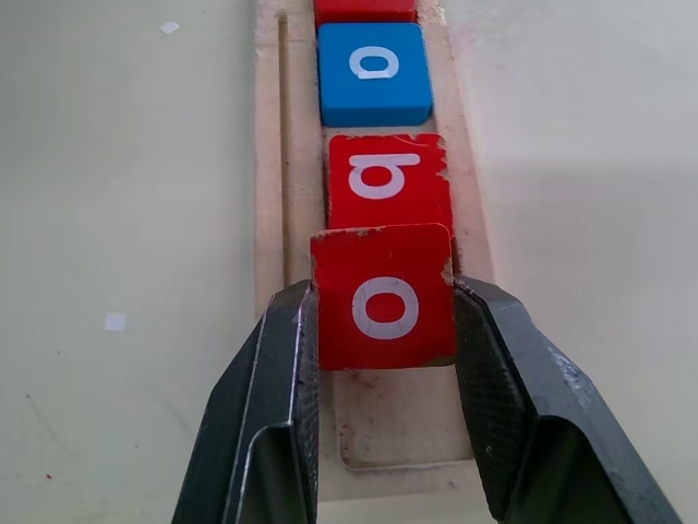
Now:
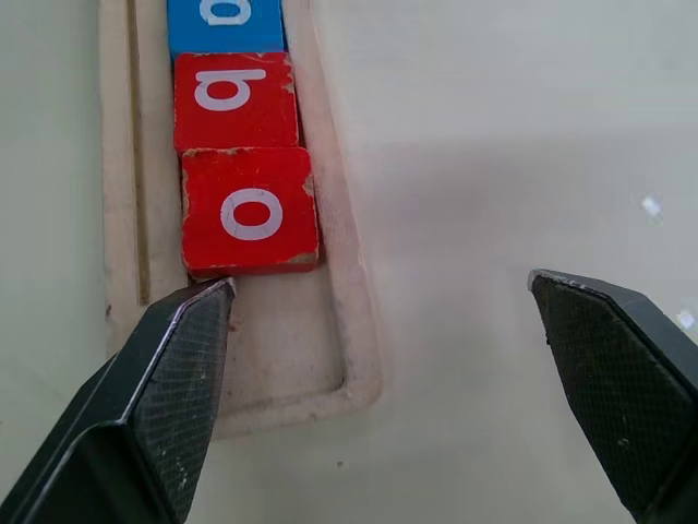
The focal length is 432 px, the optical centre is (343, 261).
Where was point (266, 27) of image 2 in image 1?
[413, 82]
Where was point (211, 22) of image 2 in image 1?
[361, 76]
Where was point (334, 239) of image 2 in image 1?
hidden
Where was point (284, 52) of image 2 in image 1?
[429, 108]
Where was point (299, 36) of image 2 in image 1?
[443, 90]
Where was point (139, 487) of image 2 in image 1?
on the gripper
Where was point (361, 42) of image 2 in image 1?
[505, 97]
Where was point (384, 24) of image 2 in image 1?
[529, 78]
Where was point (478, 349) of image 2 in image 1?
hidden
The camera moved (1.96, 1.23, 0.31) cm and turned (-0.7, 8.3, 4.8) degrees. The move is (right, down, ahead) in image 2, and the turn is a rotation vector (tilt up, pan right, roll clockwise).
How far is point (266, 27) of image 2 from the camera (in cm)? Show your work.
Same point in image 1: (413, 82)
Lens distortion: small
Corrected for the turn = (413, 82) rotated by (0.7, -8.3, -4.8) degrees = (335, 75)
Disparity in x = 335 − 266 = 69 px
Pixels from centre = 335 − 343 = -8 px
Depth = (focal length × move right − pixels from centre × move ahead) / disparity = (432 × 1.96 − (-8) × 0.31) / 69 = (846.72 − (-2.48)) / 69 = 849.2 / 69 = 12.3 cm
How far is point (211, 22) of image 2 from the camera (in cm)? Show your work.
Same point in image 1: (361, 76)
Lens distortion: small
Corrected for the turn = (361, 76) rotated by (0.7, -8.3, -4.8) degrees = (282, 70)
Disparity in x = 282 − 211 = 71 px
Pixels from centre = 282 − 343 = -61 px
Depth = (focal length × move right − pixels from centre × move ahead) / disparity = (432 × 1.96 − (-61) × 0.31) / 71 = (846.72 − (-18.91)) / 71 = 865.63 / 71 = 12.2 cm
